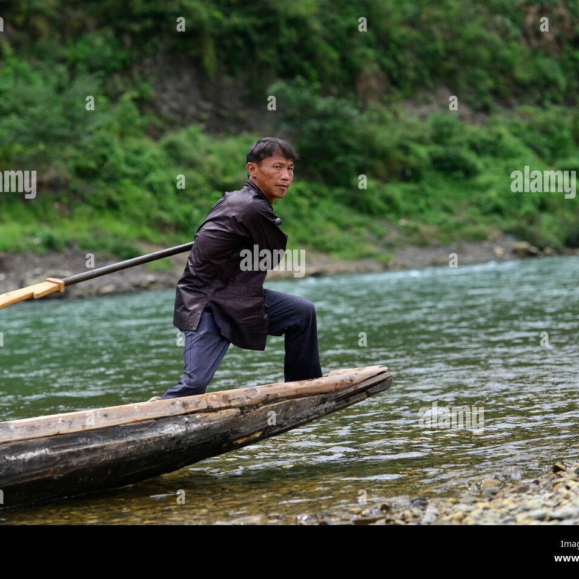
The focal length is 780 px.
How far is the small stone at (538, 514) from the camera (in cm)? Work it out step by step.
Edge pixels: (527, 513), (547, 516)
Actual span ≈ 10.1 cm
Span in pixels = √((547 − 527)² + (516 − 513)²) = 20 px
Distance from the camera = focal length × actual span ÷ span in pixels = 780 × 10.1 ÷ 20 = 393.9 cm
